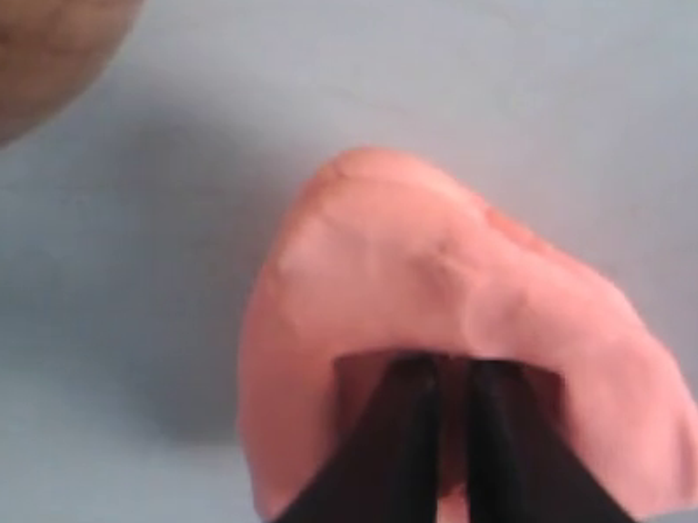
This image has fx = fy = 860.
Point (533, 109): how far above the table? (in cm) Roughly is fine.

around 0 cm

